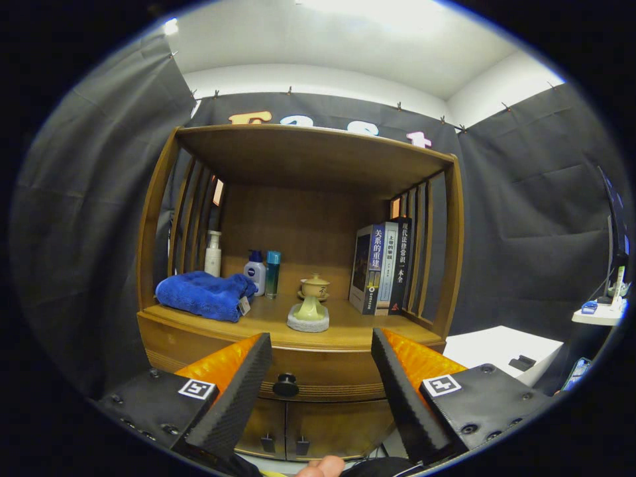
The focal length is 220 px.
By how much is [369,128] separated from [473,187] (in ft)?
2.86

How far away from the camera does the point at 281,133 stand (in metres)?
0.35

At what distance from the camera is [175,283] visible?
342mm

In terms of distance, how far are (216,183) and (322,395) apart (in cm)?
66.9

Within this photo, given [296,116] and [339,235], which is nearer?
[339,235]

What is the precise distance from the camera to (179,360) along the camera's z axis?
27.2 cm

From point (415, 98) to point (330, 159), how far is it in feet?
6.65

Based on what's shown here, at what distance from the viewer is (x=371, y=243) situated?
0.51m

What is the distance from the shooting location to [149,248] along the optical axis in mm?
310

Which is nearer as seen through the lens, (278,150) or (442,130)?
(278,150)

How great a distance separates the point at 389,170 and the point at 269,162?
28.9 centimetres

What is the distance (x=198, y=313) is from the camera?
0.33m

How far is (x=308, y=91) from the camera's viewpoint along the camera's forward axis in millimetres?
1468

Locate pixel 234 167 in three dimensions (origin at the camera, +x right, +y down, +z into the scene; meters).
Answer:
(-0.226, -0.220, 0.529)

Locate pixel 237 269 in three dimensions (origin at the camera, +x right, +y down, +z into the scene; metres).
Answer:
(-0.264, 0.114, 0.672)

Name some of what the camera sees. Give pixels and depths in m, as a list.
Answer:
- wooden drawer (317, 374): 0.285 m

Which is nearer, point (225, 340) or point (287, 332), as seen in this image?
point (225, 340)

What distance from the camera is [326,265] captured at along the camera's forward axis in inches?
27.06
